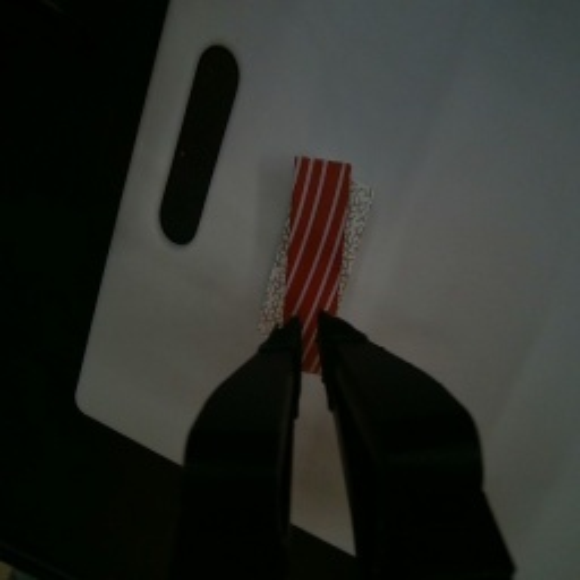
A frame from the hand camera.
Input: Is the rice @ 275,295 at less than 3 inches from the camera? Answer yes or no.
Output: No
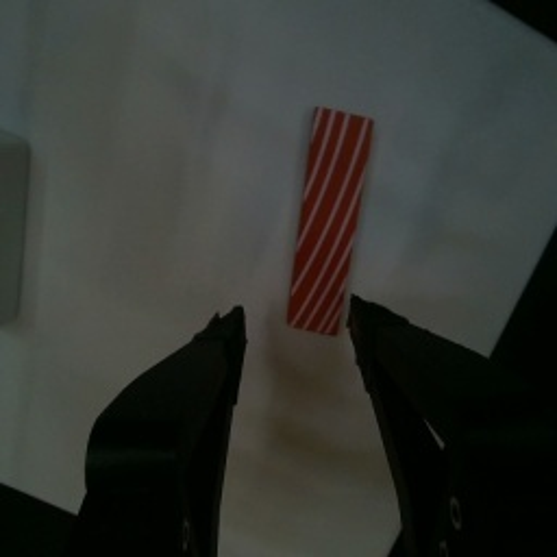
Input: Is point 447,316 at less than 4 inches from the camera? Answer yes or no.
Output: No
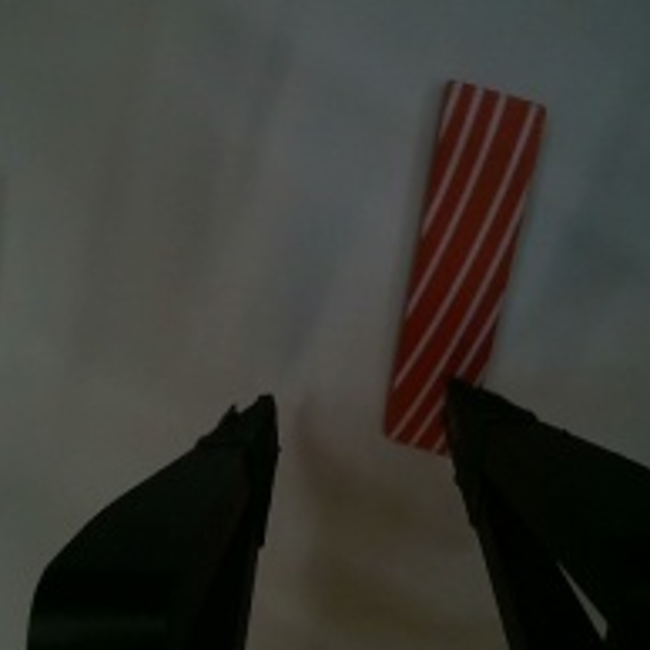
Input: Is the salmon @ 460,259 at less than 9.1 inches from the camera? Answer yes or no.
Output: Yes
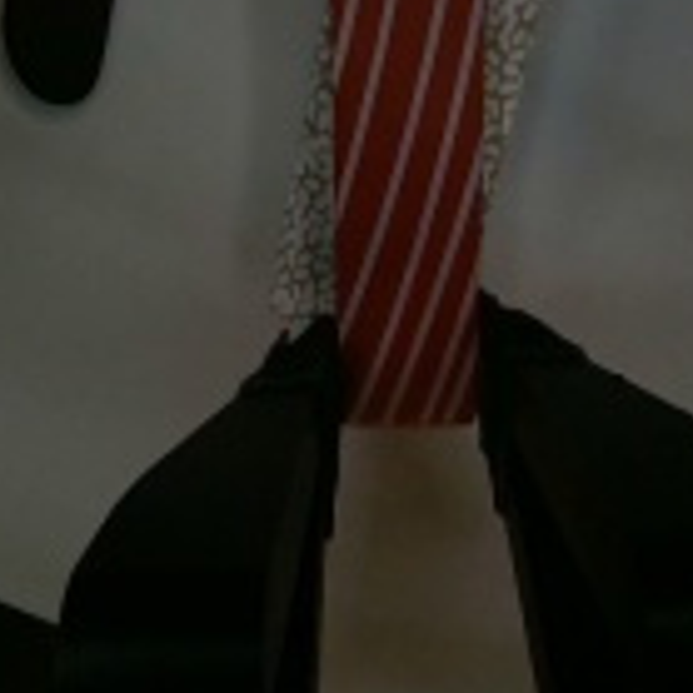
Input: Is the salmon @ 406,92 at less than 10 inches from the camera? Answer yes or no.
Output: Yes
